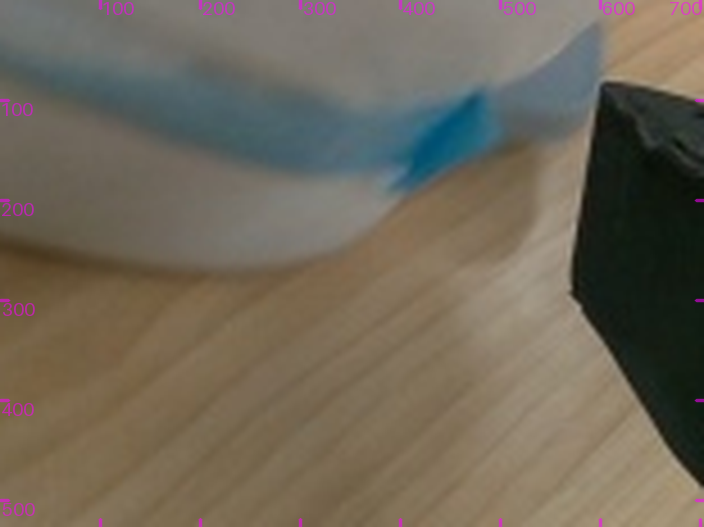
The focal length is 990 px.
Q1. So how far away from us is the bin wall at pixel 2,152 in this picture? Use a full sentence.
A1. Along the camera's viewing axis, the bin wall at pixel 2,152 is 171 millimetres out.

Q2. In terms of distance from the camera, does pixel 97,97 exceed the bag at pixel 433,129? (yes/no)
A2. no

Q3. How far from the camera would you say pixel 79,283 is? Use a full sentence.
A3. The camera's distance to pixel 79,283 comes out to 202 millimetres.

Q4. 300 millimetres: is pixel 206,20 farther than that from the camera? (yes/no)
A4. no

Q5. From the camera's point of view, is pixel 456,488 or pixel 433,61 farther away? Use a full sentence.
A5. Of pixel 433,61 and pixel 456,488, the one with the larger depth is pixel 456,488.

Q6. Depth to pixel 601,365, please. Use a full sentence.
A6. Along the camera's viewing axis, pixel 601,365 is 217 millimetres out.

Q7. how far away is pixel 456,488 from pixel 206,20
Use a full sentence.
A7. The estimated distance from pixel 456,488 to pixel 206,20 is 106 millimetres.

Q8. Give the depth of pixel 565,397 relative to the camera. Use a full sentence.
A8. The depth of pixel 565,397 is 210 millimetres.

